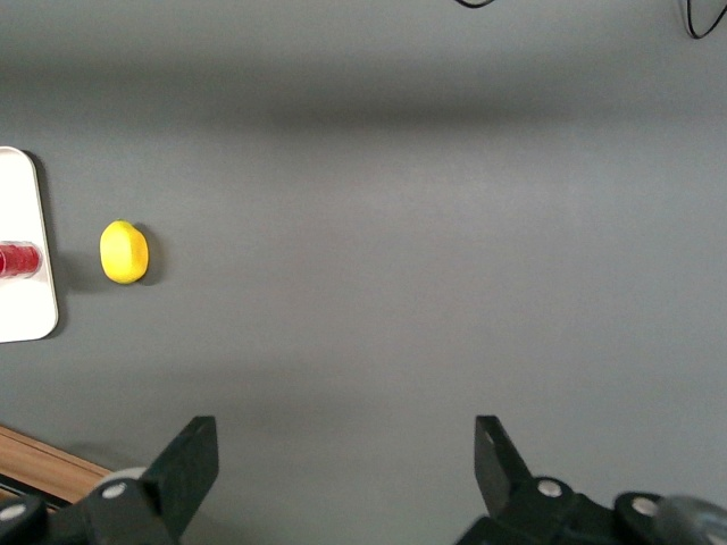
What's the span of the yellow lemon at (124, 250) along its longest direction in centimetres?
about 7.6 centimeters
